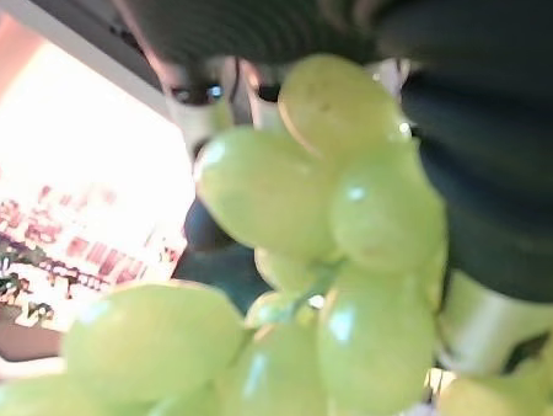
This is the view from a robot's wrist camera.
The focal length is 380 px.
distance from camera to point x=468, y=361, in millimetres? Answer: 74 millimetres.
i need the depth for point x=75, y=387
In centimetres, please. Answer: 8.1 centimetres.
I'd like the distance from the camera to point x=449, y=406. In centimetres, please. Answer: 8.5 centimetres.
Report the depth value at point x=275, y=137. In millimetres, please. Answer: 89 millimetres.
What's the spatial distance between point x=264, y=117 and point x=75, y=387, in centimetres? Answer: 8.7 centimetres.
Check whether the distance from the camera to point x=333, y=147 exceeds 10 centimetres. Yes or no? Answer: No.
